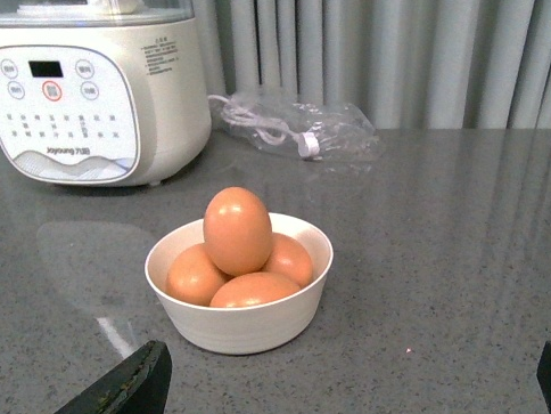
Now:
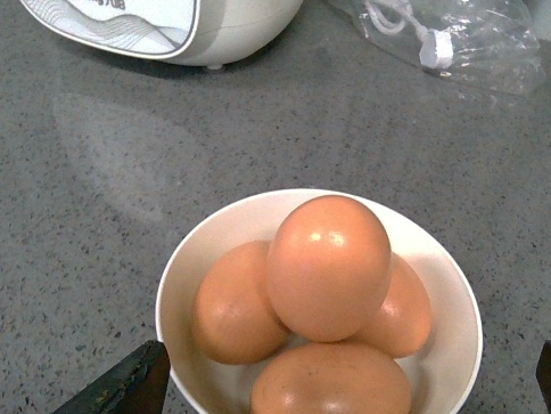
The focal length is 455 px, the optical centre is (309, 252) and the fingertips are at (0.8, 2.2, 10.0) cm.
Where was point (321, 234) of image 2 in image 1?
[225, 208]
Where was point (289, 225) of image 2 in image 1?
[208, 212]
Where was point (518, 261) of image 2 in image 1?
[376, 243]
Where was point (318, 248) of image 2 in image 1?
[225, 215]
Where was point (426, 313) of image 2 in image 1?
[308, 263]
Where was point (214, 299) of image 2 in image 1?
[179, 276]
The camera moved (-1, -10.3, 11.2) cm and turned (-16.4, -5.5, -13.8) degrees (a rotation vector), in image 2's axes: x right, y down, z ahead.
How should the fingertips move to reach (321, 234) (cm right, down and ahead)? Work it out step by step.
In image 1: (225, 208)
Lens distortion: small
Corrected for the turn = (225, 208) rotated by (16.4, 5.5, 13.8) degrees = (295, 56)
Disparity in y = 56 − 234 = -178 px
Pixels from centre = 56 − 252 = -196 px
Depth = (focal length × move down − pixels from centre × move ahead) ÷ disparity = (455 × (-10.3) − (-196) × 11.2) ÷ (-178) = (-4686.5 − (-2195.2)) ÷ (-178) = -2491.3 ÷ (-178) = 14.0 cm
Right of the camera = (x − centre x) × depth ÷ focal length = (321 − 309) × 14.0 ÷ 455 = 0.4 cm
Down from the camera = (y − centre y) × depth ÷ focal length = (234 − 252) × 14.0 ÷ 455 = -0.6 cm
From the fingertips = (right, down, depth) − fingertips = (0.4, -0.6, 14.0) − (0.8, 2.2, 10.0) = (-0.4, -2.8, 4.0) cm
Between the fingers? no
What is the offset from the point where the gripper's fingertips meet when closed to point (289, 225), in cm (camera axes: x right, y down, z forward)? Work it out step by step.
In image 1: (208, 212)
Lens distortion: small
Corrected for the turn = (208, 212) rotated by (16.4, 5.5, 13.8) degrees = (276, 57)
Disparity in y = 57 − 225 = -168 px
Pixels from centre = 57 − 252 = -195 px
Depth = (focal length × move down − pixels from centre × move ahead) ÷ disparity = (455 × (-10.3) − (-195) × 11.2) ÷ (-168) = (-4686.5 − (-2184)) ÷ (-168) = -2502.5 ÷ (-168) = 14.9 cm
Right of the camera = (x − centre x) × depth ÷ focal length = (289 − 309) × 14.9 ÷ 455 = -0.7 cm
Down from the camera = (y − centre y) × depth ÷ focal length = (225 − 252) × 14.9 ÷ 455 = -0.9 cm
From the fingertips = (right, down, depth) − fingertips = (-0.7, -0.9, 14.9) − (0.8, 2.2, 10.0) = (-1.5, -3.1, 4.9) cm
Between the fingers? no
